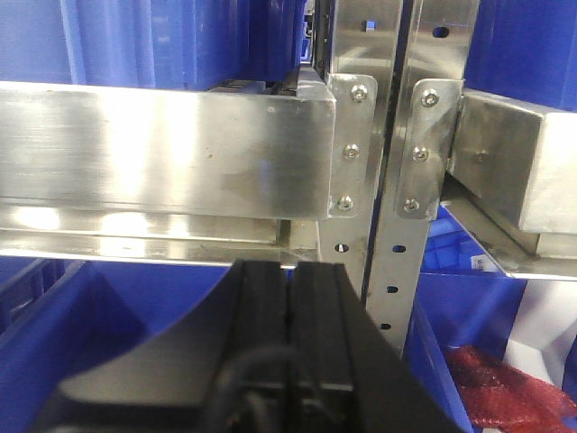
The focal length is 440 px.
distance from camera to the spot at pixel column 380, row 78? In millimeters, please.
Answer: That's 357 mm.
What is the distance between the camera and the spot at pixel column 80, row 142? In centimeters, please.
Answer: It's roughly 24.3 cm from the lens.
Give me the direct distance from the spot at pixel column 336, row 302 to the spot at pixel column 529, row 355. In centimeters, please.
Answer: About 97.4 cm apart.
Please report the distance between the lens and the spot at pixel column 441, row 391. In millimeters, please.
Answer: The depth is 619 mm.
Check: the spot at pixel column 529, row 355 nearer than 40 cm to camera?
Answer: No.
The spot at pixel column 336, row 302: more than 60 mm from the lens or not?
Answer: Yes.
